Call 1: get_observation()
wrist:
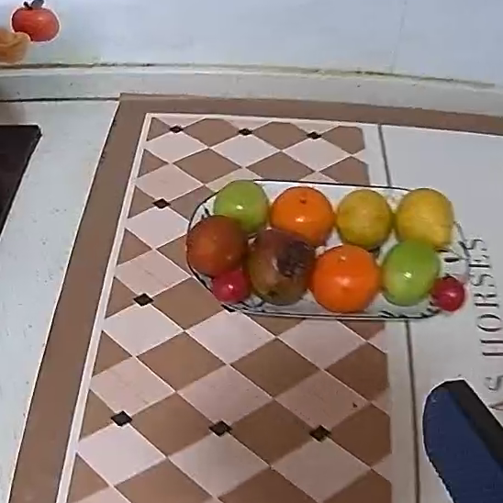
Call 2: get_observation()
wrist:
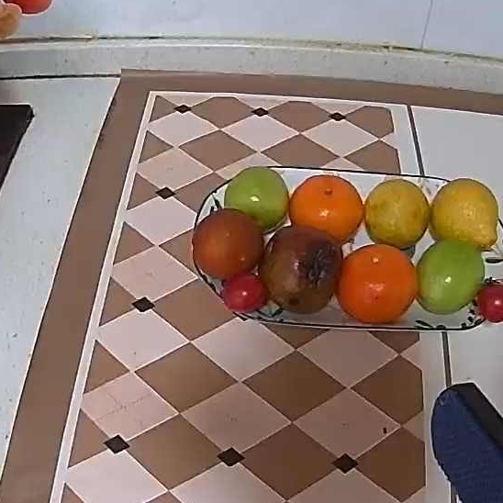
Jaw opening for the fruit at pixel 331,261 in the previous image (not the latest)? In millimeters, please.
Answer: The fruit at pixel 331,261 in the previous image (not the latest) measures 62 millimeters across.
